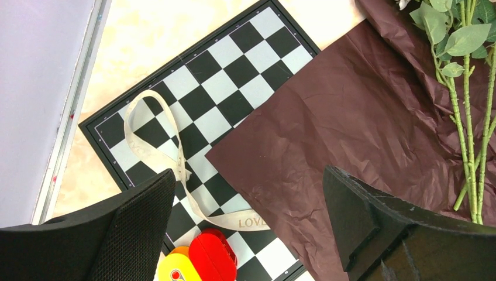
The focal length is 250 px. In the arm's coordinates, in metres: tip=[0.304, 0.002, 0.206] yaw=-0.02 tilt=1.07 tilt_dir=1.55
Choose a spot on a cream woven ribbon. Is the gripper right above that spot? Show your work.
Cream woven ribbon: at (241, 220)
Where the gripper would land: (249, 182)
Error right in the image ≈ -0.010 m
Error up in the image ≈ -0.045 m
Image right, in the arm's axes = (cos(yaw), sin(yaw)) = (cos(-0.02), sin(-0.02)) = (1.000, -0.020)
Image up, in the arm's axes = (-sin(yaw), cos(yaw)) = (0.020, 1.000)
Move = error right × image right + error up × image up = -0.010 × (1.000, -0.020) + (-0.045) × (0.020, 1.000) = (-0.011, -0.045) m
Goal = tip + move = (0.304, 0.002) + (-0.011, -0.045) = (0.293, -0.043) m
Distance to move = √((-0.011)² + (-0.045)²) = 0.046 m
Lined up (within 0.02 m)? 0.046 ≥ 0.02, so no
